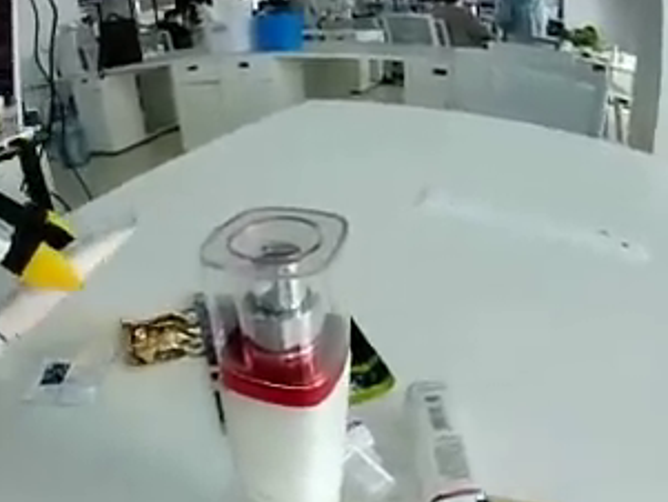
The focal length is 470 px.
From the viewpoint of this photo, the point at (538, 38) is 335.1cm away.
The z-distance from the camera to the upright pump bottle located at (285, 387) is 13.4cm.
Along the camera's viewing axis, the point at (198, 500) is 21.9cm out.
Of the point at (507, 307) and the point at (92, 454), the one farther from the camera is the point at (507, 307).
